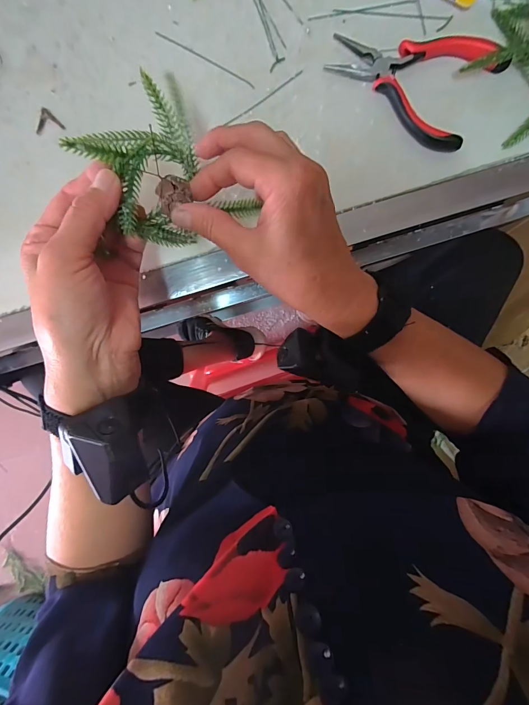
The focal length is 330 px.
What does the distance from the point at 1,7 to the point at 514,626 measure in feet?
1.746

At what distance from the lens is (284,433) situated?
0.995 feet

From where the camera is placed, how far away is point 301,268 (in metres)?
0.195

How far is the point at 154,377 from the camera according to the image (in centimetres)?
55.2

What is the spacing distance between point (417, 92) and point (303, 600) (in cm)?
37.1

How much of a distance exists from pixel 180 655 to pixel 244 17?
1.416ft

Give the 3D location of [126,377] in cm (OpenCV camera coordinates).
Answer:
(-9.1, 1.7, 21.9)

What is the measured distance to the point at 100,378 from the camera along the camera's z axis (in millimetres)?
204

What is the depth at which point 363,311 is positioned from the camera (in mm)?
212

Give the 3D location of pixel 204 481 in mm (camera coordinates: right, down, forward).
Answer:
(-50, 107, 278)

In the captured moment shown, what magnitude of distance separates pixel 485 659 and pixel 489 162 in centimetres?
34.0

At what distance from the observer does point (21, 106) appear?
281 mm

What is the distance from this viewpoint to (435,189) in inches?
11.31

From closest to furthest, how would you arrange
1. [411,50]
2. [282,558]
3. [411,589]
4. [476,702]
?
[476,702] < [411,589] < [282,558] < [411,50]

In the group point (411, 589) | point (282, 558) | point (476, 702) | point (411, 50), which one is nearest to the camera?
point (476, 702)

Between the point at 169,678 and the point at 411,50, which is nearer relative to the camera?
the point at 169,678

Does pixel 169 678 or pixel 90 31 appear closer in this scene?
pixel 169 678

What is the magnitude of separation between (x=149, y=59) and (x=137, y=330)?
9.34 inches

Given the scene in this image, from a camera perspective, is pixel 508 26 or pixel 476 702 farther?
pixel 508 26

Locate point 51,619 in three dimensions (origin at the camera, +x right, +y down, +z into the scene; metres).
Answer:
(-0.146, 0.183, 0.230)

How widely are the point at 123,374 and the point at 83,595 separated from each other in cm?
16.5

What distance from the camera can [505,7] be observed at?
270 millimetres

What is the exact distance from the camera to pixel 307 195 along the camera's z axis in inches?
7.27
